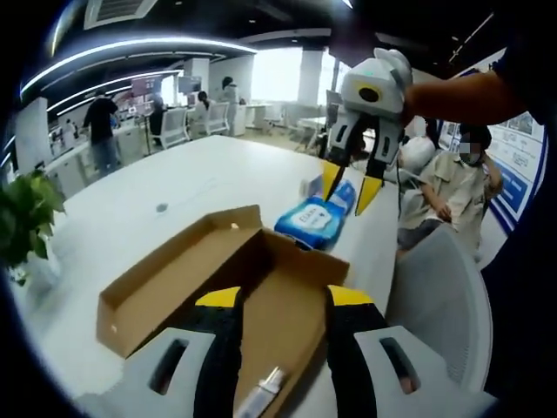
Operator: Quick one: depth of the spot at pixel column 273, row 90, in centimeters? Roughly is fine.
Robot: 445 cm.
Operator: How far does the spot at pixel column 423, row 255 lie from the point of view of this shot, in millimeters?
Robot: Close to 293 mm.
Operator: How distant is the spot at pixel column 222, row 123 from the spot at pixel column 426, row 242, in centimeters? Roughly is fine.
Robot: Just about 334 cm.
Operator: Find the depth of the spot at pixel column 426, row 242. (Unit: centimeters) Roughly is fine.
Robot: It's roughly 30 cm from the lens.
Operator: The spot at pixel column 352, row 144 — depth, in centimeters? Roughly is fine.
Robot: Approximately 22 cm.
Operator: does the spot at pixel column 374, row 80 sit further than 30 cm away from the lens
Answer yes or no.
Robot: No
